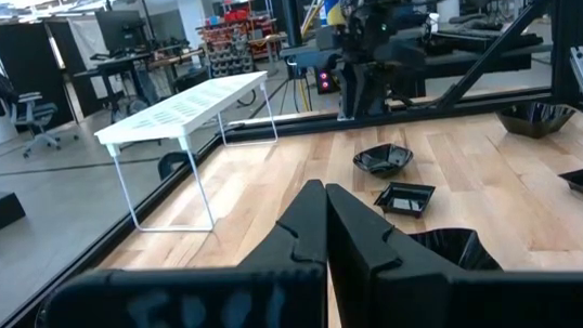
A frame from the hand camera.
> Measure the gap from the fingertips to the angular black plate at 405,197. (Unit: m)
0.348
